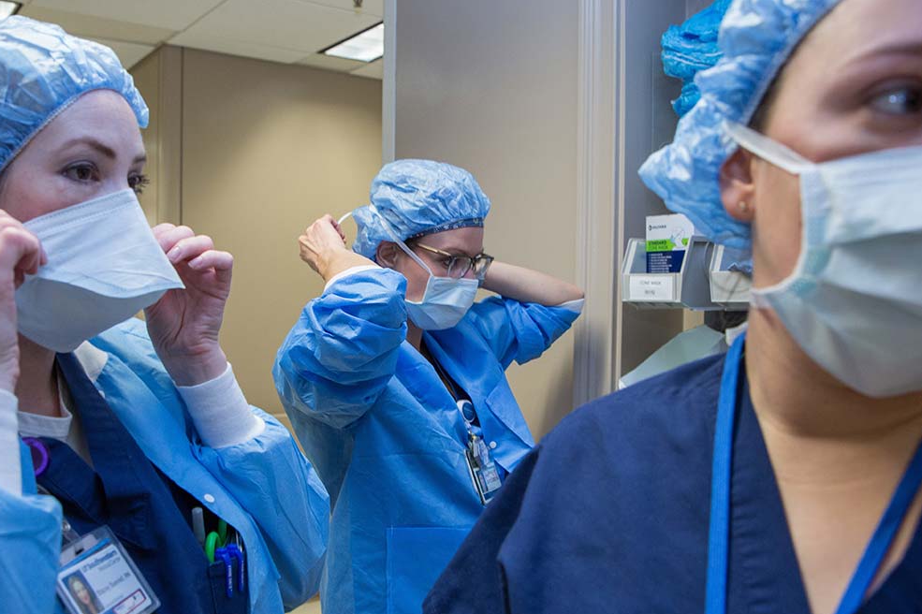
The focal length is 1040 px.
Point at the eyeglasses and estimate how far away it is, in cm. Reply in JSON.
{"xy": [460, 263], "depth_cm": 155.9}
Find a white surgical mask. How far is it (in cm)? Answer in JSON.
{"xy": [92, 270], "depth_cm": 90.8}
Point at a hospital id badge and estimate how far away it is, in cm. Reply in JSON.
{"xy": [106, 594], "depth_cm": 87.4}
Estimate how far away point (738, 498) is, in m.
0.723
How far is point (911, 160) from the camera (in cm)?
61.6
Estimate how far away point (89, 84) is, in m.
0.948
